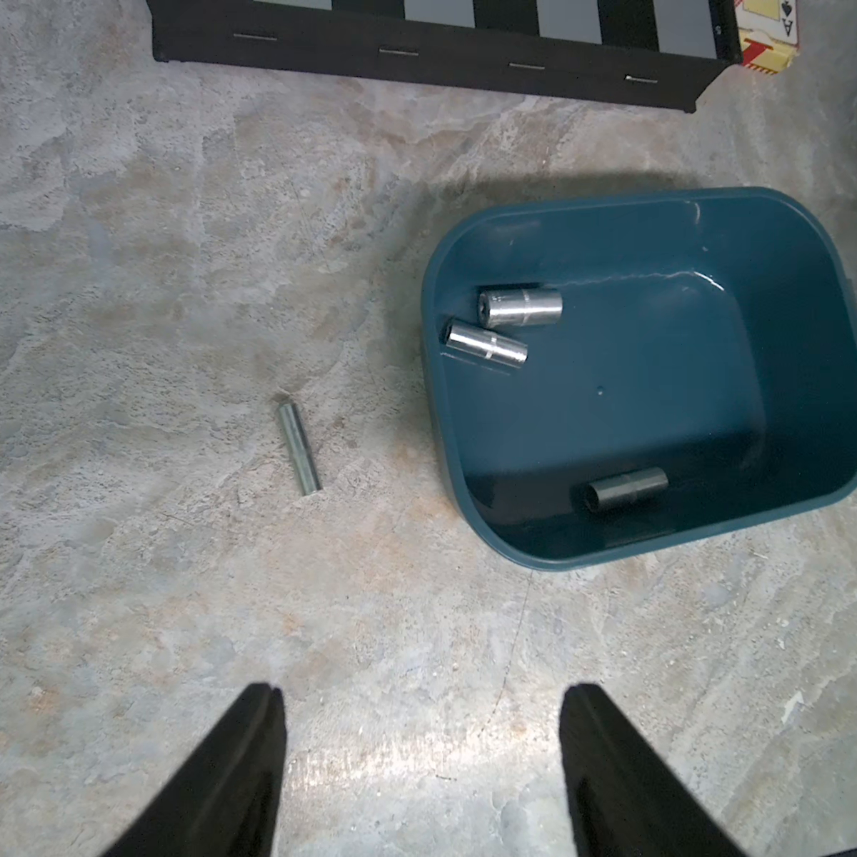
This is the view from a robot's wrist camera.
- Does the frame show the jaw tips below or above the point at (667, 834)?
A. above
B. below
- A
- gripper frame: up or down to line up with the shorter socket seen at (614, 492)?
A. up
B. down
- B
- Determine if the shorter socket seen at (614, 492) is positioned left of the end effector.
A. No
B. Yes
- A
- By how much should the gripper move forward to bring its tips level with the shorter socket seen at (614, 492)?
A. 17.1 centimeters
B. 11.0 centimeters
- A
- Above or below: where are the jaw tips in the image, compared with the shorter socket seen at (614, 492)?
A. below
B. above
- A
